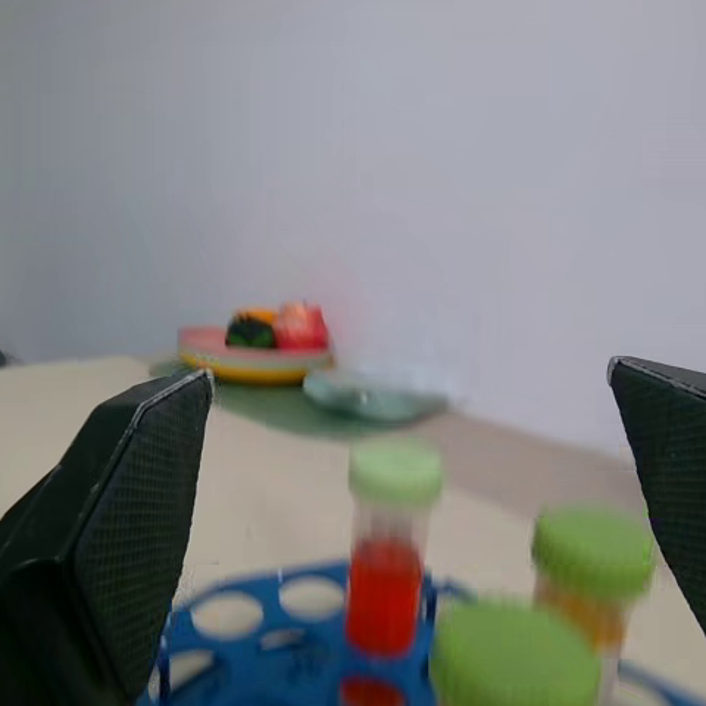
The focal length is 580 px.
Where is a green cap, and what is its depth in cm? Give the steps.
Location: (502, 653)
Edge pixels: (431, 653), (594, 653)
Apparent size = 594 - 431 = 163 px
Physical size ≈ 3.3 cm
Depth = focal length * physical size / apparent size = 580 * 3.3 / 163 = 11.7 cm
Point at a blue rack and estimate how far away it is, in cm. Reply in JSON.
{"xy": [293, 661], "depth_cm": 20.7}
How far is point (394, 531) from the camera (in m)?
0.203
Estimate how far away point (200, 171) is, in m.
0.864
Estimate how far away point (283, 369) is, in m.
0.709
